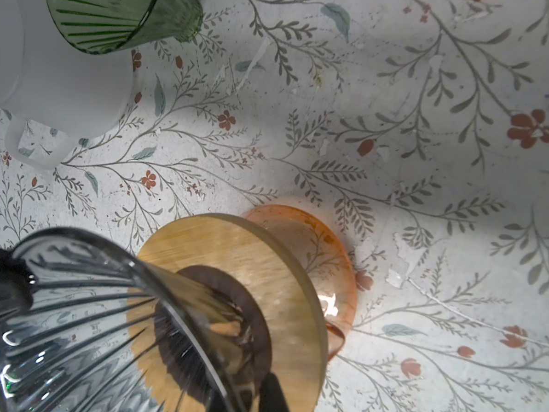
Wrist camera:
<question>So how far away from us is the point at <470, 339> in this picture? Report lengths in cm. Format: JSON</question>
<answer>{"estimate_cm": 18.7}</answer>
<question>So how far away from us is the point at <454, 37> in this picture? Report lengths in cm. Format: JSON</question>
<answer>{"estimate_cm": 18.0}</answer>
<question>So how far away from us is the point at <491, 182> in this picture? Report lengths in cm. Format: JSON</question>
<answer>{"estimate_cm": 17.9}</answer>
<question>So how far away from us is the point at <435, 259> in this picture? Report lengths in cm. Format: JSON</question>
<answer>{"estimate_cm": 19.1}</answer>
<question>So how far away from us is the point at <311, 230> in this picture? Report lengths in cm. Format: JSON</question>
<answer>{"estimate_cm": 20.3}</answer>
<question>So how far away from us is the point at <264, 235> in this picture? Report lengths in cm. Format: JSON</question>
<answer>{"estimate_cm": 12.8}</answer>
